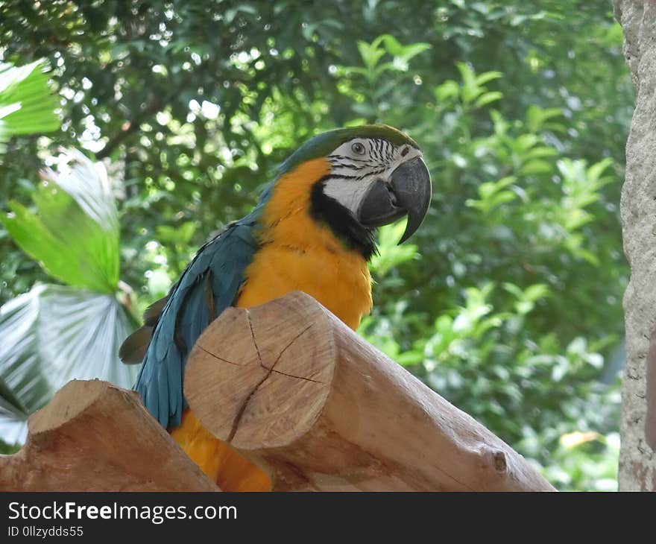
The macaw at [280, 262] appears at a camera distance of 150.3 cm.
